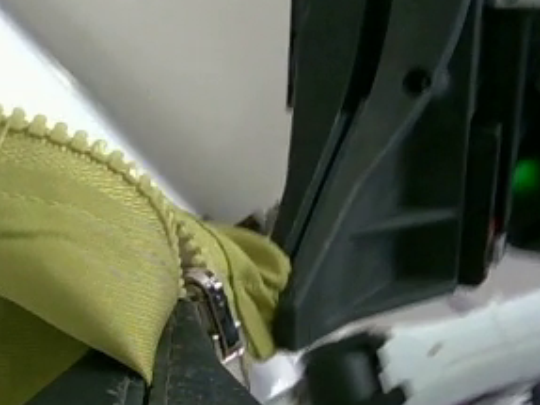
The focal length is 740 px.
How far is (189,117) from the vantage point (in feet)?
2.69

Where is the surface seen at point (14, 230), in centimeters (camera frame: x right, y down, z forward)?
(-3.8, 0.4, 10.6)

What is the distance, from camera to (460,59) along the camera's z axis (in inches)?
8.90

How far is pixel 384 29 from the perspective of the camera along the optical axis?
0.23 metres

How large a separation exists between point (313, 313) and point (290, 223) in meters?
0.03

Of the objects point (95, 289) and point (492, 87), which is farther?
point (492, 87)

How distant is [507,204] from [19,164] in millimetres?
173

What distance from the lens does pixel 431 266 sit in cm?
23.3

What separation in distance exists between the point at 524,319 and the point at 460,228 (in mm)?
333

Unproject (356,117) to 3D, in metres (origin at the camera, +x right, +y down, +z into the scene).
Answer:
(0.024, -0.024, 0.213)

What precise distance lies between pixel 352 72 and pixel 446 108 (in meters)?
0.03

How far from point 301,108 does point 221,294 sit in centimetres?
8.6

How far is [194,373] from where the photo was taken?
0.329 ft

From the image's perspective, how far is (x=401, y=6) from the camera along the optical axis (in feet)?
0.73

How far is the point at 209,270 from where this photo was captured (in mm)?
152

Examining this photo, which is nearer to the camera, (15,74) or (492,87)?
(492,87)

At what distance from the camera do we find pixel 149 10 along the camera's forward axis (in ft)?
2.51

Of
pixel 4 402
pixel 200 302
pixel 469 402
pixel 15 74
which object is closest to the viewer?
pixel 4 402

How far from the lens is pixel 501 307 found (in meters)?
0.55

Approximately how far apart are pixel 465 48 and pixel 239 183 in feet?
2.07

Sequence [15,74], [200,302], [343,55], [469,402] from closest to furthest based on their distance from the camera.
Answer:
[200,302]
[343,55]
[469,402]
[15,74]

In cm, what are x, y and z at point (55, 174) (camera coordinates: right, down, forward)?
(-3.3, -0.4, 11.2)
